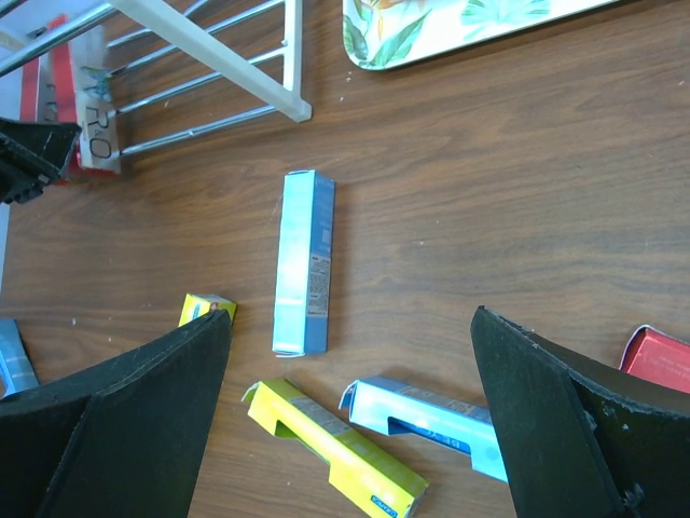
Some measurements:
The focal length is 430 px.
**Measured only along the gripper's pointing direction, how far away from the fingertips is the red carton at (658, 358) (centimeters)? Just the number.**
2.6

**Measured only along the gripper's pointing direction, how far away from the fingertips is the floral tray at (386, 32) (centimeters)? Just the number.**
33.1

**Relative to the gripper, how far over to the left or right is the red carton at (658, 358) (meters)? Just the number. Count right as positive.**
0.168

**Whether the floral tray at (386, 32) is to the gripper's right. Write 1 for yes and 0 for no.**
1

